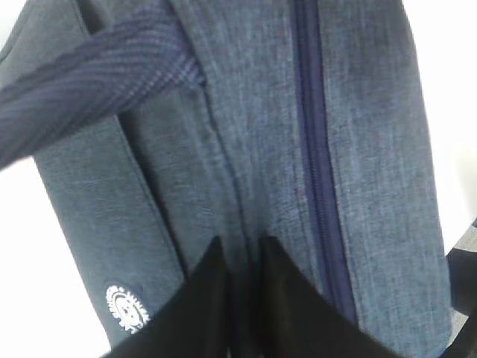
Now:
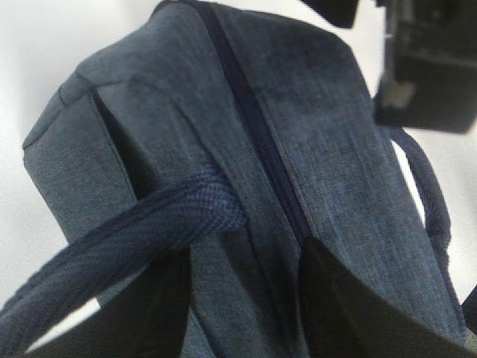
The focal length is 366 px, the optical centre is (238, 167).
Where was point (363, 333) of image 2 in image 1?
on the gripper
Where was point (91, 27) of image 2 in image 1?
out of view
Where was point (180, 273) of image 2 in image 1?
on the gripper
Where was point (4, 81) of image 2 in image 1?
out of view
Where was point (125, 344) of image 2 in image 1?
on the gripper
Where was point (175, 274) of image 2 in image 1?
on the gripper
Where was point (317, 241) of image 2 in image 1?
on the gripper
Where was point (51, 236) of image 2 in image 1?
[28, 182]
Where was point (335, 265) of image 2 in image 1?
on the gripper
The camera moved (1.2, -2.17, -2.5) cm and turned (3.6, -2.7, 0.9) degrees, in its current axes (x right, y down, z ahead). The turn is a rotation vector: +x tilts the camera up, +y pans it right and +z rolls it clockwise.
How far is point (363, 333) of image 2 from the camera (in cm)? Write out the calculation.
Match in image 1: it moves with the camera, so can't triangulate
Estimated depth ≈ 6.9 cm
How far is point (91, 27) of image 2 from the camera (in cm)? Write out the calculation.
Match in image 1: out of view, so can't triangulate
Estimated depth ≈ 26.2 cm
